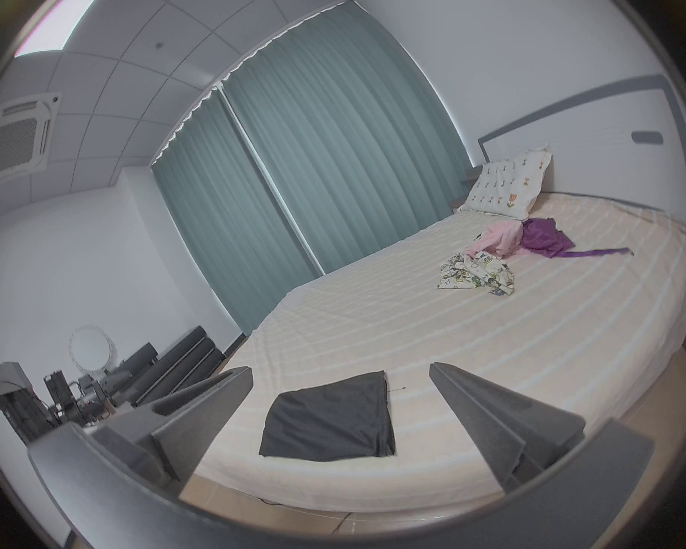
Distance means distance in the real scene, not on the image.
Query: How far do you reckon point x=427, y=127 is from point x=305, y=97?
Result: 1.2 meters
Query: Report the depth value at point x=427, y=127.
Result: 1.4 meters
Query: Quick one: point x=243, y=162 nearer the lens than point x=254, y=358? True or false?
Result: False
